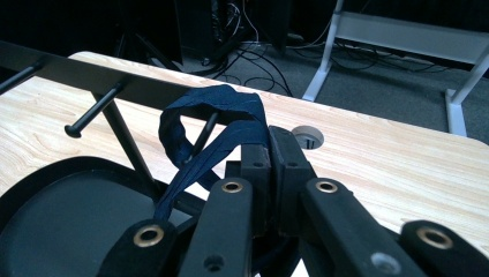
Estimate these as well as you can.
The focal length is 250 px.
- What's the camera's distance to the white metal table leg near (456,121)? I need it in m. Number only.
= 1.285
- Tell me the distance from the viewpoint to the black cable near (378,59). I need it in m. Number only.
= 1.759
